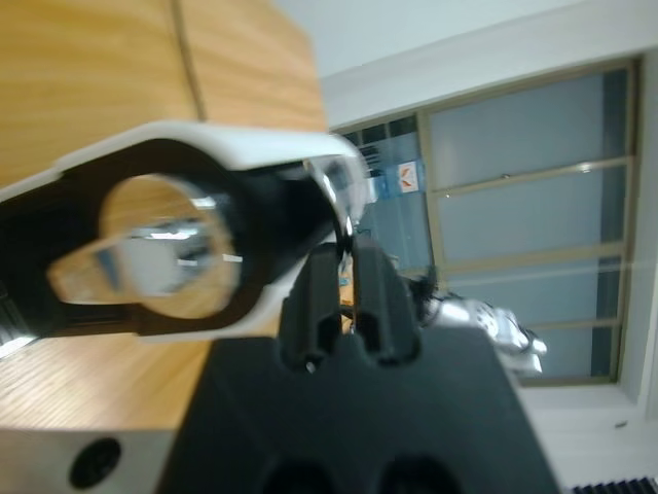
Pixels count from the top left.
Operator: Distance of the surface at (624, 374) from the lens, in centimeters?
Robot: 221.5 centimeters
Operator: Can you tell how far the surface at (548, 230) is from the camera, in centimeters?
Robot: 210.0 centimeters
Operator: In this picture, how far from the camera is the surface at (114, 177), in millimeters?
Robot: 138 millimeters
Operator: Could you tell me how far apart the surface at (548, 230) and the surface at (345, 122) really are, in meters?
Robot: 1.559 meters
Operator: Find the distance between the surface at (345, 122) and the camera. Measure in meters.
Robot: 1.949 meters
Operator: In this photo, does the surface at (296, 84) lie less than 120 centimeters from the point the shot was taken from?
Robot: yes
